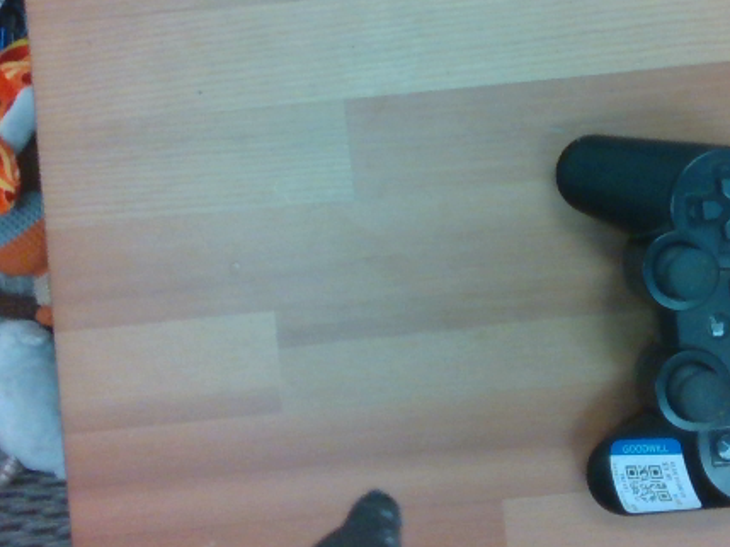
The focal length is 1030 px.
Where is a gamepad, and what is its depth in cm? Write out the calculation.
Position in the image: (724, 435)
Edges: (678, 144), (716, 507)
Size in the image = √((716 − 678)² + (507 − 144)²) = 365 px
Physical size ≈ 13.4 cm
Depth = focal length × physical size ÷ size in the image = 1030 × 13.4 ÷ 365 = 37.8 cm
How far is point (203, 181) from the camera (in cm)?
43.6
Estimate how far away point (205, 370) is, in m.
0.43
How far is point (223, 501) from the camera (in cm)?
43.5
